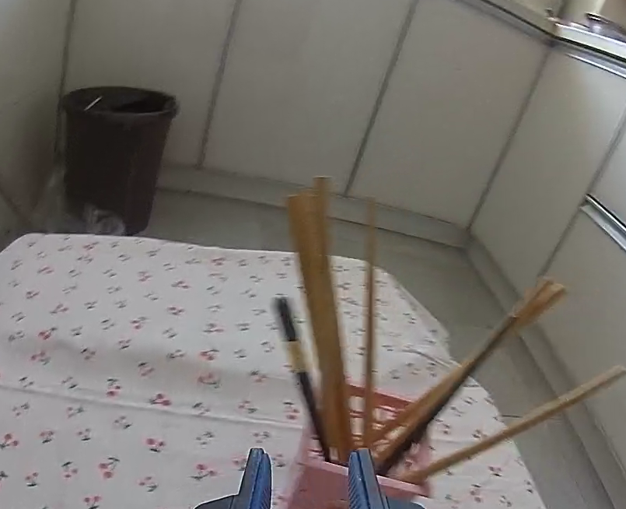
Check which of the cherry-print tablecloth at (40, 400) and point (622, 436) is farther from the camera.
a: point (622, 436)
b: the cherry-print tablecloth at (40, 400)

a

does the dark waste bin at (118, 153) exceed 40 cm in distance from the camera
a: No
b: Yes

b

How much further away from here is point (166, 248) than the pink slotted holder at (313, 508)?
a: 18.3 cm
b: 11.7 cm
c: 44.8 cm
d: 28.6 cm

d

How long would a straight line from the dark waste bin at (118, 153) to the pink slotted holder at (313, 508) be?
a: 211.9 cm
b: 83.2 cm
c: 338.2 cm
d: 132.7 cm

b

Compare the depth of the black chopstick at (301, 366) and point (165, 57); which is closer to the camera?
a: point (165, 57)
b: the black chopstick at (301, 366)

b

Roughly how far is the black chopstick at (301, 366) from the cherry-print tablecloth at (40, 400) in the actual scene?
a: 33.9 cm
b: 23.9 cm
c: 16.9 cm

b

